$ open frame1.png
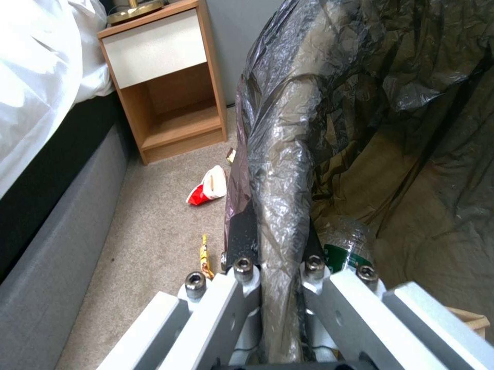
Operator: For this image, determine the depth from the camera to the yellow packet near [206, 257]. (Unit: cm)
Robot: 64.7 cm
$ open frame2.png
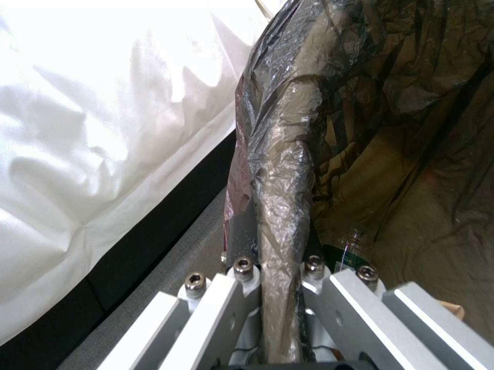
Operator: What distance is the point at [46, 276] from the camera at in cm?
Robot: 23.0 cm
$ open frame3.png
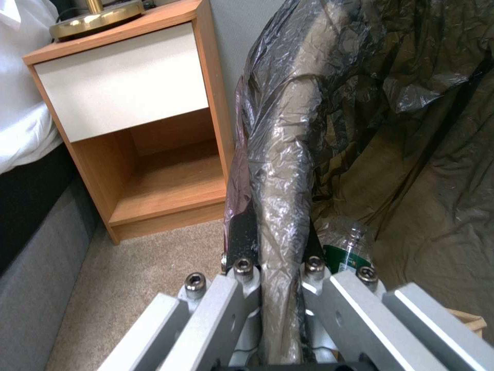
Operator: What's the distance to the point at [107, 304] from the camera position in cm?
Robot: 62.9 cm
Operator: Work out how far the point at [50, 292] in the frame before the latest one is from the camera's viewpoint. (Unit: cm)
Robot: 23.6 cm
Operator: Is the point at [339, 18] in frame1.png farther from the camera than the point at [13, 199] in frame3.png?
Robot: No
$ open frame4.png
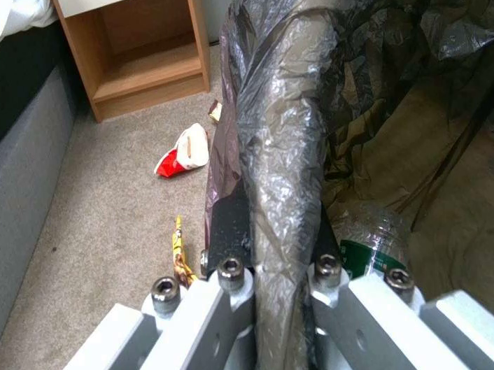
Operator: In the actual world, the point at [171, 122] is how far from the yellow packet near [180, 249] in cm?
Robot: 44.5 cm
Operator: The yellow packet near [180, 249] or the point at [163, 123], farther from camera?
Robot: The point at [163, 123]
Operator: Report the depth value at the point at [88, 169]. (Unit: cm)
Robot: 92.7 cm
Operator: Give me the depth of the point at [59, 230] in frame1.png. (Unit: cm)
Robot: 53.0 cm
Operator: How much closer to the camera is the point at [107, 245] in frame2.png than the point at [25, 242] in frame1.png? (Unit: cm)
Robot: 19.9 cm
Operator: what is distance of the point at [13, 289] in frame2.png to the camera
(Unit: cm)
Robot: 21.0 cm
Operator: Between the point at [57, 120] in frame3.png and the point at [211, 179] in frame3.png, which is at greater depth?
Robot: The point at [211, 179] in frame3.png
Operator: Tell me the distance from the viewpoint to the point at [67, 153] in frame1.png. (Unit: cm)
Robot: 62.4 cm
